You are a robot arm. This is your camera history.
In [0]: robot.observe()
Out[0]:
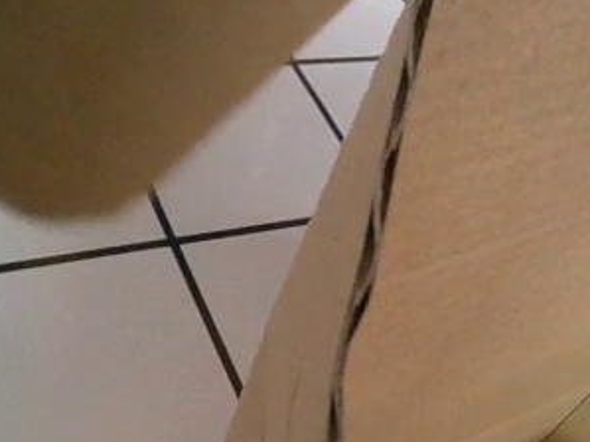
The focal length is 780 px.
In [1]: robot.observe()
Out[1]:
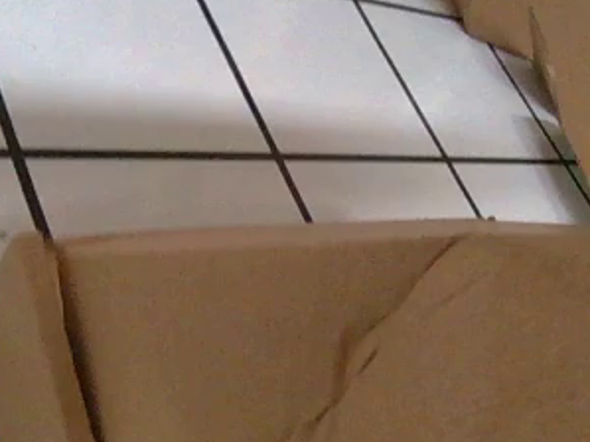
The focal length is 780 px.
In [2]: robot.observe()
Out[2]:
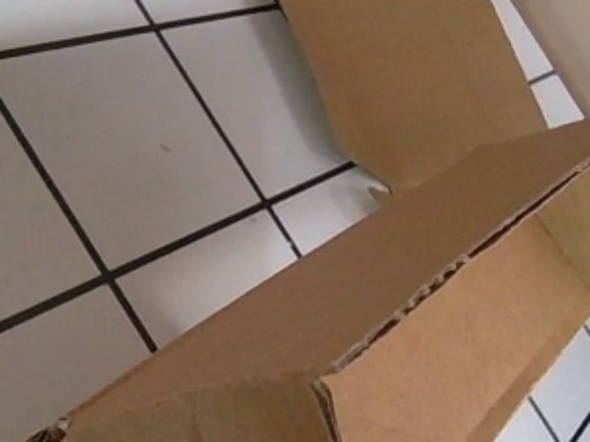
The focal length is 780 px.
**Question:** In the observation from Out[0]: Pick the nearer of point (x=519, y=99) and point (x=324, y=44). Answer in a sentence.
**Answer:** Point (x=519, y=99) is closer.

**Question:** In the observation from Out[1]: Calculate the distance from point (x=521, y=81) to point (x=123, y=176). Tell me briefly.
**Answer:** Straight line: 28.4cm.

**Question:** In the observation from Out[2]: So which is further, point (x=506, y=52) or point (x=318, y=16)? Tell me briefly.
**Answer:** Point (x=506, y=52), by depth.

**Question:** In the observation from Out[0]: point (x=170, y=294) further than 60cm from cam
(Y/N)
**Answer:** N.

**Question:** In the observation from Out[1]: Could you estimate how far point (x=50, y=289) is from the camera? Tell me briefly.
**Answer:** Around 15.3cm.

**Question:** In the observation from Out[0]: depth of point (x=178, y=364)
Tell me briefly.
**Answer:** Maybe 26.3cm.

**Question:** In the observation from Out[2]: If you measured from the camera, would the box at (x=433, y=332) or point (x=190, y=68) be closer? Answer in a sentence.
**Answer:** The box at (x=433, y=332) is in front.

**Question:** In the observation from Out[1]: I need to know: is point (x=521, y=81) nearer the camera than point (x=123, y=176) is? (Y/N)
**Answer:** N.

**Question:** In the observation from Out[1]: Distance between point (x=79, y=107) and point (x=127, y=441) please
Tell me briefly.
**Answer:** 14.4cm

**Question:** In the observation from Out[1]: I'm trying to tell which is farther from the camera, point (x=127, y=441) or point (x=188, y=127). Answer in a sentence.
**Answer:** Point (x=188, y=127) lies farther out.

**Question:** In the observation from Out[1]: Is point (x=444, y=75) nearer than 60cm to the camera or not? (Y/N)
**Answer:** Y.

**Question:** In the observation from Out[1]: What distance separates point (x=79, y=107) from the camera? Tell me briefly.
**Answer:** 25.4cm.

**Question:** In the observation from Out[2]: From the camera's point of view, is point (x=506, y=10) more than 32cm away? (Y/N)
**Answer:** Y.

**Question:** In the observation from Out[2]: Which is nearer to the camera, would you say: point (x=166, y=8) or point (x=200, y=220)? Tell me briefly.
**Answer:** Point (x=200, y=220), I think.

